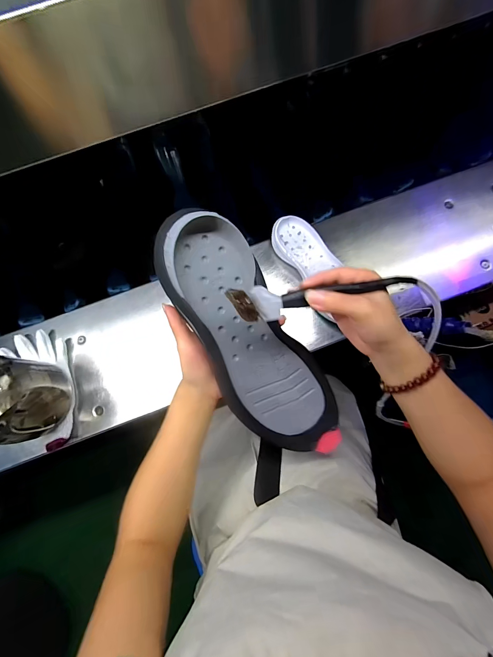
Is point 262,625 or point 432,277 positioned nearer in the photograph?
point 262,625

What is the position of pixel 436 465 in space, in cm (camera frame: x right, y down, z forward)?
(20.7, 14.8, 32.4)

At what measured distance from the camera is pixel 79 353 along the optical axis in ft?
1.817

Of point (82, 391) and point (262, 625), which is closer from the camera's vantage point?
point (262, 625)

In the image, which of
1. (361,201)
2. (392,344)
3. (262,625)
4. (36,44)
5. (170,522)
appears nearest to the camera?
(262,625)

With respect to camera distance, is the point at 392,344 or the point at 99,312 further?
the point at 99,312

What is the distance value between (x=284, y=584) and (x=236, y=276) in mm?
269

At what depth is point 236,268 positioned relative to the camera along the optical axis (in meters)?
0.333

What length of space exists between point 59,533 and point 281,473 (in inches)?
47.96

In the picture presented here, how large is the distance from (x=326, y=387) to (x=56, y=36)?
65.0 centimetres

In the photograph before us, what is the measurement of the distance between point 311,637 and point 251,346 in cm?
23.9

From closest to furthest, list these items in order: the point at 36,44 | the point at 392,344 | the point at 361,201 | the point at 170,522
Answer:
the point at 392,344 → the point at 170,522 → the point at 36,44 → the point at 361,201

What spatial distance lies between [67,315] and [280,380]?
46.7 centimetres

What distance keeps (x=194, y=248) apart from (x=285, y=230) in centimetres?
29.9

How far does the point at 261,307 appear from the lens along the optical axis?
0.950 ft

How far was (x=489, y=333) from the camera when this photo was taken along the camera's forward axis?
39.1 centimetres

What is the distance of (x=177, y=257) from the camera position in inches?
11.97

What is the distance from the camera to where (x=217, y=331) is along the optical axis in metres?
0.326

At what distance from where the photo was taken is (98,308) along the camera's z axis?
57.9 centimetres

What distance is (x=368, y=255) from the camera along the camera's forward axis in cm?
60.3

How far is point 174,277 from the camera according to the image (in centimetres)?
28.8

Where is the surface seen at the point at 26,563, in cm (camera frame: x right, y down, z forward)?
(-77.9, 82.9, 104.8)

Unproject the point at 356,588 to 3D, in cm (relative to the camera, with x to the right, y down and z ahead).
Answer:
(6.9, 16.4, 18.8)
